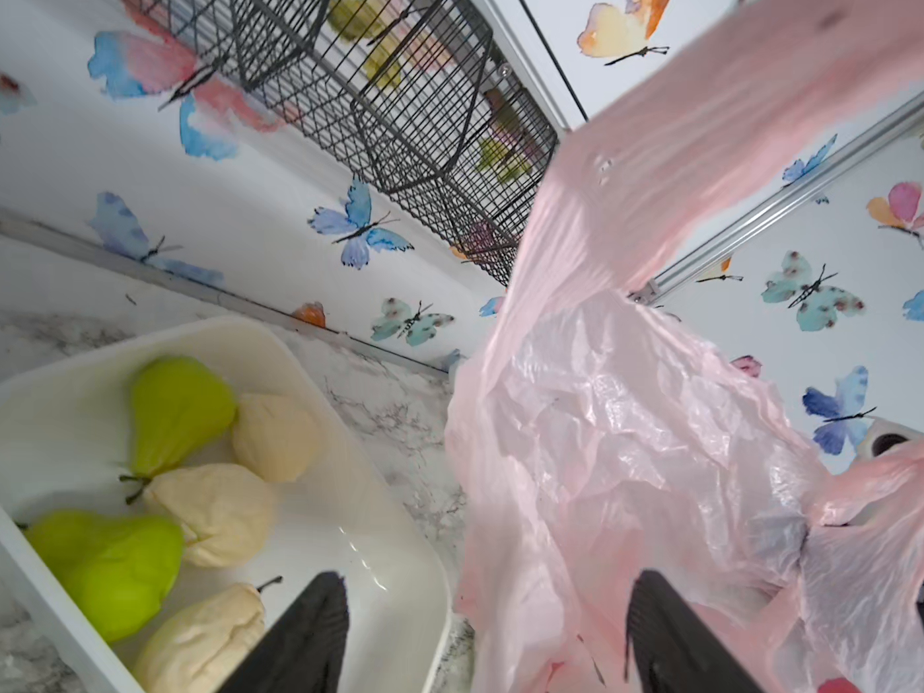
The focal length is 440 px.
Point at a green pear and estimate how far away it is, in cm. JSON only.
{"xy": [112, 558], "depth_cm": 26.0}
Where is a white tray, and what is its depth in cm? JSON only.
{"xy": [41, 435], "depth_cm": 31.1}
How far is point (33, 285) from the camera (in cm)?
35.9
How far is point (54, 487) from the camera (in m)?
0.303
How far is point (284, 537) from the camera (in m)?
0.419
